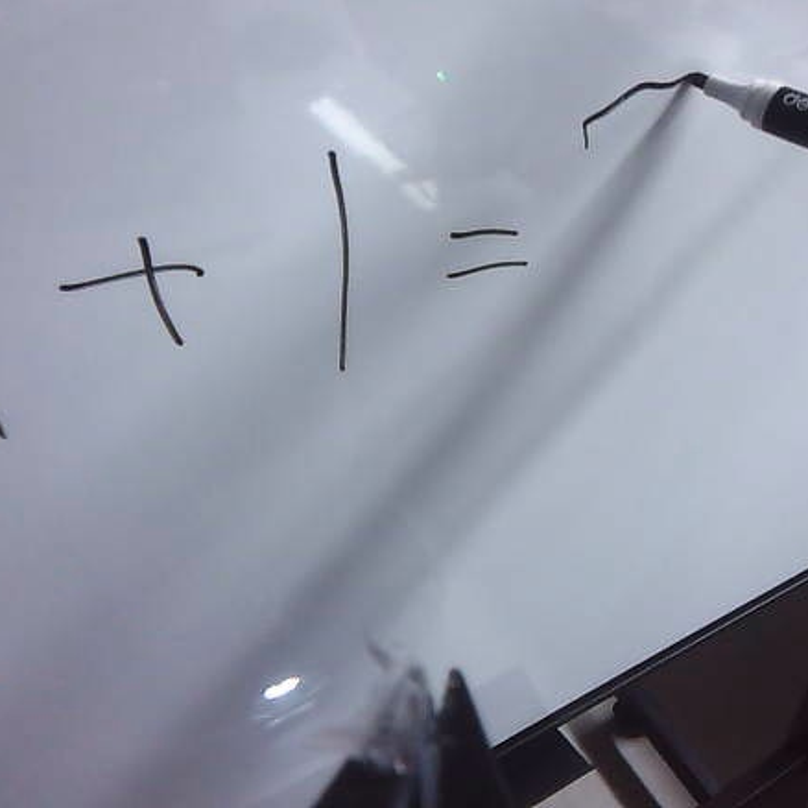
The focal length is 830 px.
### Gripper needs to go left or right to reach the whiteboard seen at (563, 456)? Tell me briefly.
The lateral correction needed for the whiteboard seen at (563, 456) is to the right.

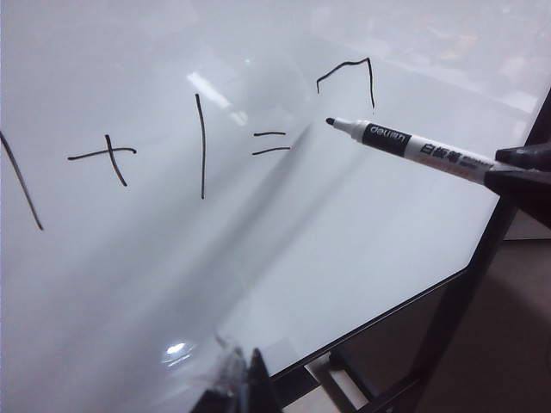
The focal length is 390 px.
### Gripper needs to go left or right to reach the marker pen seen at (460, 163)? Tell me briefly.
The lateral correction needed for the marker pen seen at (460, 163) is to the right.

